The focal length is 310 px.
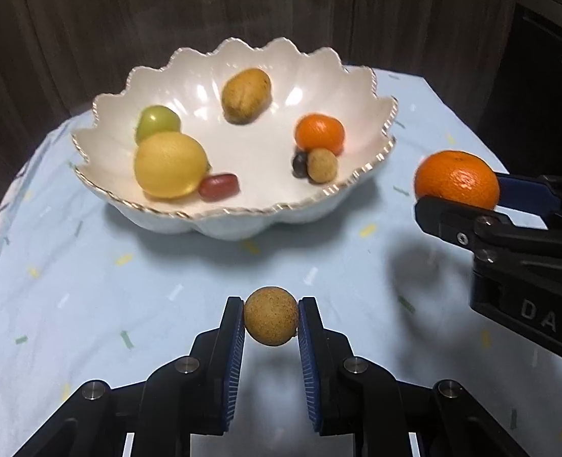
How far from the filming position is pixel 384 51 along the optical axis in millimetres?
550

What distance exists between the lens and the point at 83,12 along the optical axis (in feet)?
1.174

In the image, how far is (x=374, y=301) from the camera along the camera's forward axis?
20.2 centimetres

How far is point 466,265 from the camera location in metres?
0.214

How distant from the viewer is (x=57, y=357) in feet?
0.548

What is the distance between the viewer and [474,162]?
0.136m

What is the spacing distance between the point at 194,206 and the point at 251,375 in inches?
5.59

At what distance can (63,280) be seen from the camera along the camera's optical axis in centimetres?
20.7

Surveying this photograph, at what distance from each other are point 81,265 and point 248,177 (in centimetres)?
16.3

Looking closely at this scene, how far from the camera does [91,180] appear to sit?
0.632 feet

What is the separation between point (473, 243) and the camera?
10.3 centimetres

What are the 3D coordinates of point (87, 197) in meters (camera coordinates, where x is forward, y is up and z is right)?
(0.261, 0.030, -0.188)

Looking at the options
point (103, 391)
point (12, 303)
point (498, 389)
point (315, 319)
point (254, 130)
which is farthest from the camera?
point (254, 130)

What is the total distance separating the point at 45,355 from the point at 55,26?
0.540 m

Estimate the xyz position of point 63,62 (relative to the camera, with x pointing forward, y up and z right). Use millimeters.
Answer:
(416, 311, -404)

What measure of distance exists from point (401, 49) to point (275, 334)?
658 millimetres

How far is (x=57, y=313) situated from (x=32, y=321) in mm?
28

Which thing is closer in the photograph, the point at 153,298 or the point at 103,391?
the point at 103,391

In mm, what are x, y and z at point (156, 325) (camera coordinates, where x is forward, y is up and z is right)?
(191, -66, -83)

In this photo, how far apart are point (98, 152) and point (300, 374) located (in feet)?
0.795

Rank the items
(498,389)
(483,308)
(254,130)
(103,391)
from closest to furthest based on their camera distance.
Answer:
(103,391) < (483,308) < (498,389) < (254,130)

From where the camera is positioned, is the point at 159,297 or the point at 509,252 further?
the point at 159,297

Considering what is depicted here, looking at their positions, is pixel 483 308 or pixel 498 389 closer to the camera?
pixel 483 308
